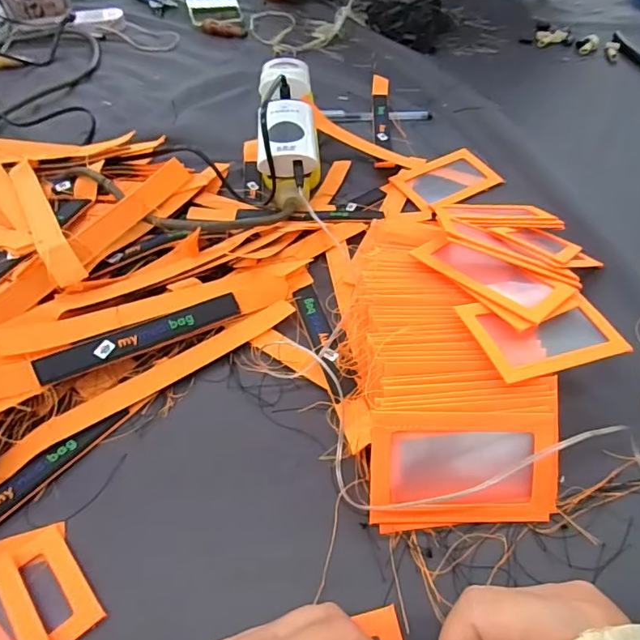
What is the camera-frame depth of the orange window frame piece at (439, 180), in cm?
50.8
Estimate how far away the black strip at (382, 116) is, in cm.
57.0
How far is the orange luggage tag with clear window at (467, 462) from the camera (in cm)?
27.7
